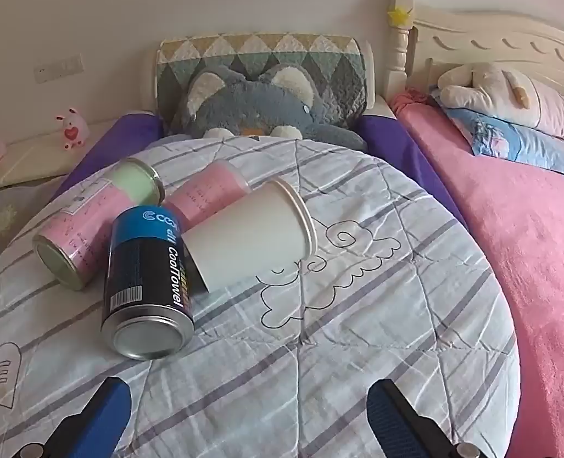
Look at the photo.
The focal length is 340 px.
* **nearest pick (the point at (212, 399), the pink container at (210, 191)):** The point at (212, 399).
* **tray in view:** NO.
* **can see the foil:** NO.
